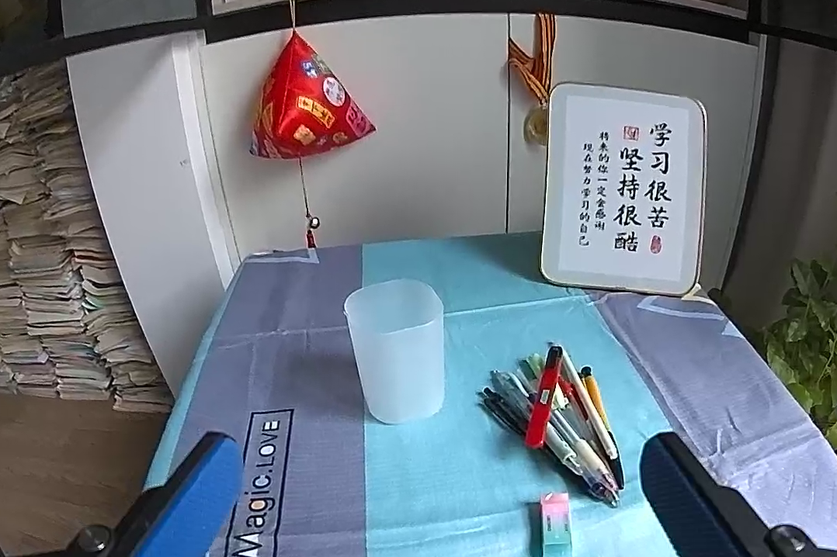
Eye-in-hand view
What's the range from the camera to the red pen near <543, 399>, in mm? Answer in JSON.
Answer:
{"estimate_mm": 367}
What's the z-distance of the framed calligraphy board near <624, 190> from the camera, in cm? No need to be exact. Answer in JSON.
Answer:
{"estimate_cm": 52}
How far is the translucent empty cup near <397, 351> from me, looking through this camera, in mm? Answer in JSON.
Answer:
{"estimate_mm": 337}
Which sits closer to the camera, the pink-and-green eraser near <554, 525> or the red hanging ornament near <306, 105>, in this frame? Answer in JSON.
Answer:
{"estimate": "pink-and-green eraser"}
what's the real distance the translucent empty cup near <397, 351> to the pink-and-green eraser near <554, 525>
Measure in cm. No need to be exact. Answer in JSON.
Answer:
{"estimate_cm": 16}
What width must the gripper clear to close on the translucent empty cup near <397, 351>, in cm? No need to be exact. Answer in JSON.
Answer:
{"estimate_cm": 7}
